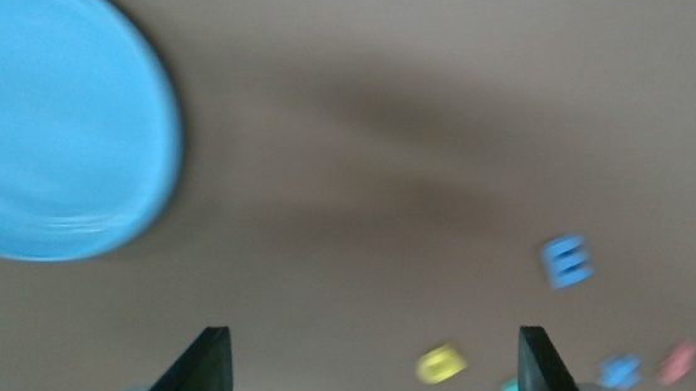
### How far off are the gripper fingertips from the blue plate @ (76, 108), in centimetres? Roughly is fine. Tell me briefly.
Measured at the fingertips, my distance to the blue plate @ (76, 108) is 28 cm.

